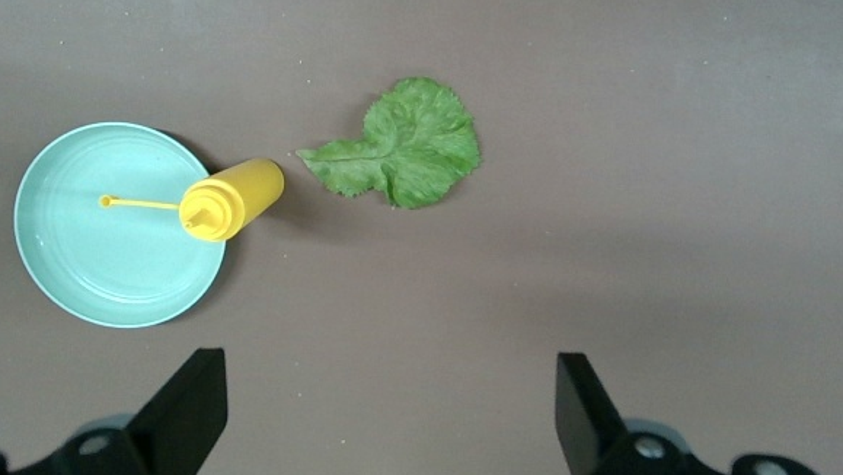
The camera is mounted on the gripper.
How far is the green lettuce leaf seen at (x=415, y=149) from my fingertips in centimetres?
38.6 cm

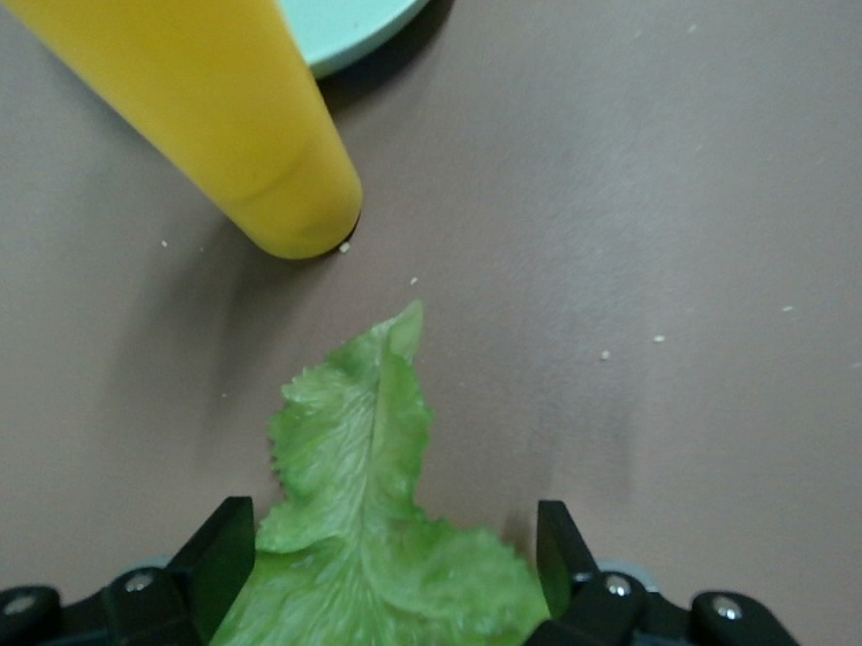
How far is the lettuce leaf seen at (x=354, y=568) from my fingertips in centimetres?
2.3 cm

